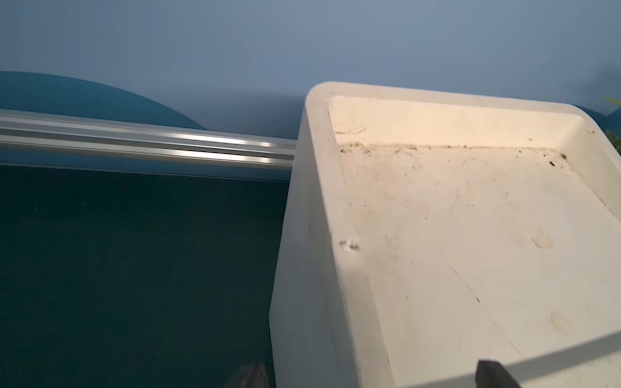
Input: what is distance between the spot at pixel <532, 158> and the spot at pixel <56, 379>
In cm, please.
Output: Looks like 44.1 centimetres.
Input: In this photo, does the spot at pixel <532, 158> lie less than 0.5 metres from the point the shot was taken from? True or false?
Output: true
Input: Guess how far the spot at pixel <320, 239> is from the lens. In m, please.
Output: It's about 0.174 metres away.
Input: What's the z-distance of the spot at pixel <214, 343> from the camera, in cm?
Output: 38.2 centimetres.
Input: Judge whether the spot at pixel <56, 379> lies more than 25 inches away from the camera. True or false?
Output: false
